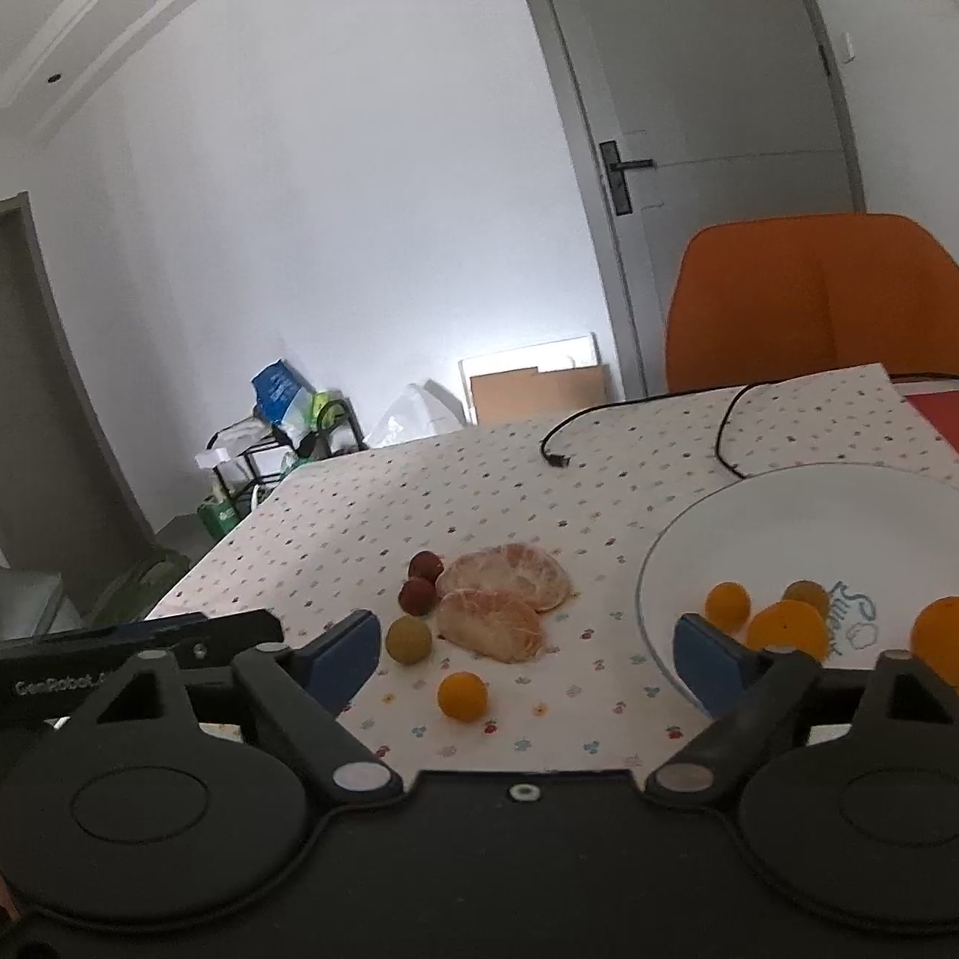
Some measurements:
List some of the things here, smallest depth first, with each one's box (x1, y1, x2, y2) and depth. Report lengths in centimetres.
small orange fruit: [747, 600, 828, 662]; 21.4 cm
small orange fruit: [782, 581, 830, 619]; 23.4 cm
small orange fruit: [437, 672, 488, 723]; 25.3 cm
small orange fruit: [704, 582, 751, 634]; 25.3 cm
green round fruit: [385, 615, 432, 665]; 30.0 cm
dark red round fruit: [398, 577, 437, 616]; 34.0 cm
dark red round fruit: [408, 550, 444, 584]; 36.2 cm
gray door: [551, 0, 855, 392]; 127.9 cm
white plastic bag: [365, 384, 463, 449]; 170.8 cm
cardboard box: [471, 365, 607, 425]; 176.6 cm
blue plastic bag: [252, 360, 315, 449]; 182.1 cm

